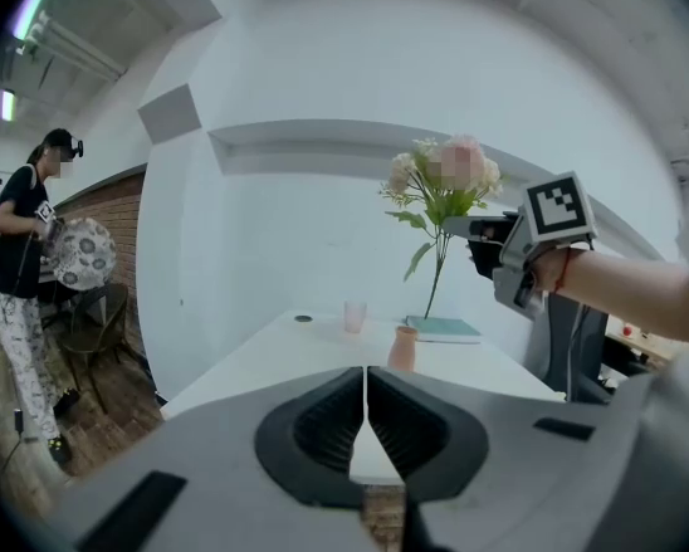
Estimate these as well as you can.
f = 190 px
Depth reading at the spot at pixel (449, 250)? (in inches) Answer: 28.0 in.
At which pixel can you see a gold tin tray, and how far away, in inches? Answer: Not visible.
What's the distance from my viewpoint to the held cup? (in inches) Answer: No held cup visible.
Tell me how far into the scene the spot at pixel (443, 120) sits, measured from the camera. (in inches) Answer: 19.8 in.
